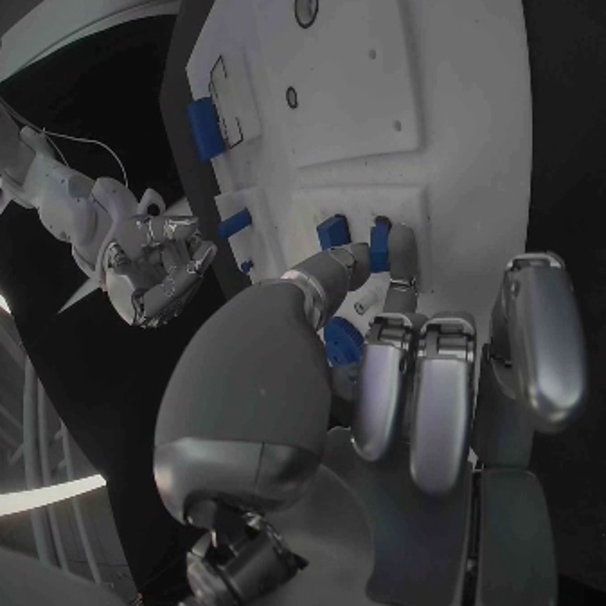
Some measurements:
What's the distance from my viewpoint to point (320, 119)? Use metres. 0.135 m.
What's the distance from my viewpoint to point (412, 42)? Use metres. 0.077 m.
What's the distance from my viewpoint to point (418, 245)? Use metres. 0.121 m.
What's the distance from my viewpoint to point (439, 90)? Use metres. 0.081 m.
What's the distance from my viewpoint to point (254, 276)? Use metres. 0.354 m.
